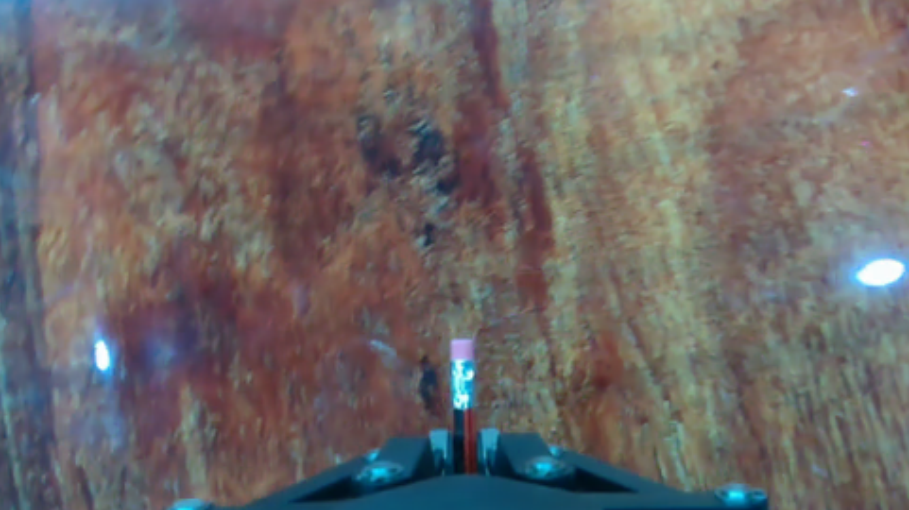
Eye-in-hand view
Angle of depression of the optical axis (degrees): 85
